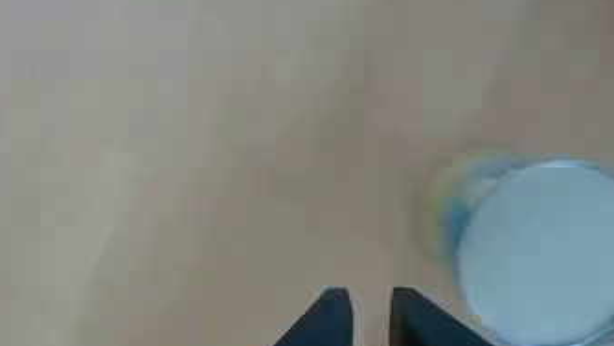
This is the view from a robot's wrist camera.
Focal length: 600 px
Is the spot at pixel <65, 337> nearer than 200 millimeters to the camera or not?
No

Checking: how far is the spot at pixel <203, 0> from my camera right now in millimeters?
280

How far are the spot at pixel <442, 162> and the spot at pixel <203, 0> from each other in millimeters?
135

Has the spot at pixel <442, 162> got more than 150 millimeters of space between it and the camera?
Yes

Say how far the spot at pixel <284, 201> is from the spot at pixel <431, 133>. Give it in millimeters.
78

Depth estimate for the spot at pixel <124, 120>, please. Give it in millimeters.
285

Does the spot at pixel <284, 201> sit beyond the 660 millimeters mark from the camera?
No

